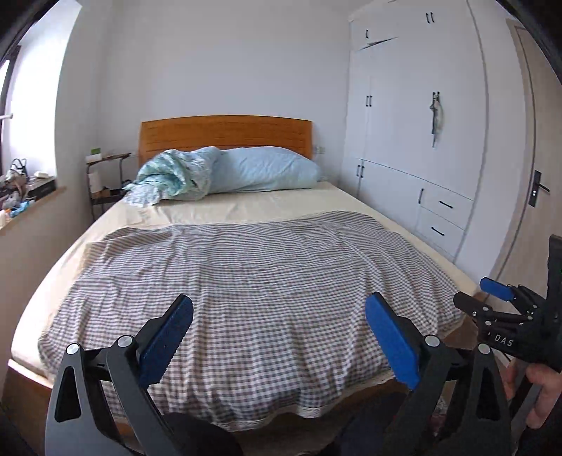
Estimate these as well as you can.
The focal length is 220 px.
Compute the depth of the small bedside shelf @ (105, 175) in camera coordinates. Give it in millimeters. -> about 1424 mm
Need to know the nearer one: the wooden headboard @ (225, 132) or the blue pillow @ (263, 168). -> the blue pillow
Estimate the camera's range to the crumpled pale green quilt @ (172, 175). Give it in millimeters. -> about 1153 mm
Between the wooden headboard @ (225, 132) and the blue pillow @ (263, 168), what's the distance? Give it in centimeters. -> about 75.1 cm
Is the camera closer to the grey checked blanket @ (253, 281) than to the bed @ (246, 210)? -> yes
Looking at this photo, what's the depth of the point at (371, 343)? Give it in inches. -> about 16.8 in
